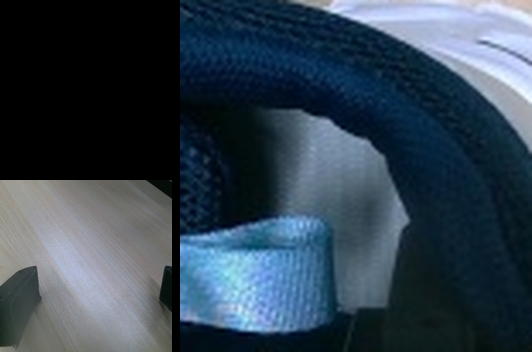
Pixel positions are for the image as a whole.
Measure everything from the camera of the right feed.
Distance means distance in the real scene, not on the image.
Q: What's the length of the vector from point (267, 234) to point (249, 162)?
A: 1.2 cm.
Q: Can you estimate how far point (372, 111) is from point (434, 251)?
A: 1.9 cm.
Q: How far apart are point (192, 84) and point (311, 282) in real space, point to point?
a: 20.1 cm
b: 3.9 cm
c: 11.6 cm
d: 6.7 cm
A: b
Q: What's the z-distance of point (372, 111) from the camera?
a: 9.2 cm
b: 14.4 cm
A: a
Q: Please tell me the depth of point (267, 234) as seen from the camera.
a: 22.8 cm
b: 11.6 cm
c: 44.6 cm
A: b
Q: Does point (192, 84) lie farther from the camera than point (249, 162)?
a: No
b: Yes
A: a
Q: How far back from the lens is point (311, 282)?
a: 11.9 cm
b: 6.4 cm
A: a
